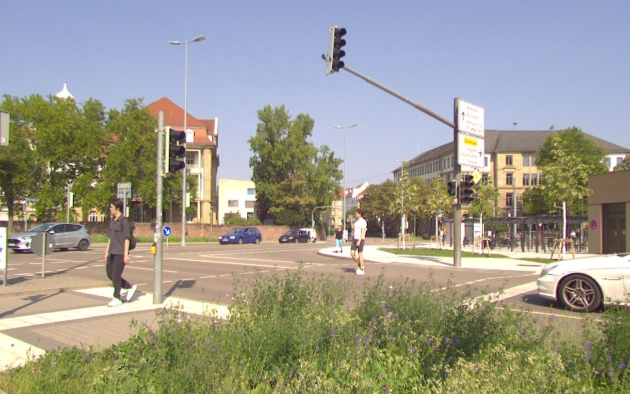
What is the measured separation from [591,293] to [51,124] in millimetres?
69410

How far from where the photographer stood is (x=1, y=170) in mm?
49859

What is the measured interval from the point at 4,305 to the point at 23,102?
6909 centimetres

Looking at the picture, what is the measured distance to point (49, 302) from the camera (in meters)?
9.37

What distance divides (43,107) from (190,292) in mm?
64174

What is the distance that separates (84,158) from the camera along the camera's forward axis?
6663 cm

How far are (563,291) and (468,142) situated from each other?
11249mm

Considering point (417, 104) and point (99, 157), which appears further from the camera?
point (99, 157)

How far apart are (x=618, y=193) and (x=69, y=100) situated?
66982mm

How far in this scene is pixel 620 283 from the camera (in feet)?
27.6

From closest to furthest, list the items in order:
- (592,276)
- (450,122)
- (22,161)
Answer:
1. (592,276)
2. (450,122)
3. (22,161)

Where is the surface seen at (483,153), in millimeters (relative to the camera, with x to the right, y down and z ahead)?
(6502, -1618, 20125)

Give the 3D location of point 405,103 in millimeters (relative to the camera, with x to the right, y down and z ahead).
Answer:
(2901, -2908, 16624)

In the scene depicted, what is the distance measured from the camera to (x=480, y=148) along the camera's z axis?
797 inches

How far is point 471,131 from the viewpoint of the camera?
19915mm

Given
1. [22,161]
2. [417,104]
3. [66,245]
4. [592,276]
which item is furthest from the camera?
[22,161]

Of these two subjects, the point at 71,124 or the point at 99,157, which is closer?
the point at 71,124

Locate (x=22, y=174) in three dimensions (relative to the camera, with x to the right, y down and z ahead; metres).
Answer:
(-30.18, -2.25, 52.55)

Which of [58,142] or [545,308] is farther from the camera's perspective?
[58,142]

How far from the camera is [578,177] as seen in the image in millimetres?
22550

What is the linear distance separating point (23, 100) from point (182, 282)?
220ft

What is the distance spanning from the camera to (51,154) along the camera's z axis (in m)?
65.9

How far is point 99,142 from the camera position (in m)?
67.3
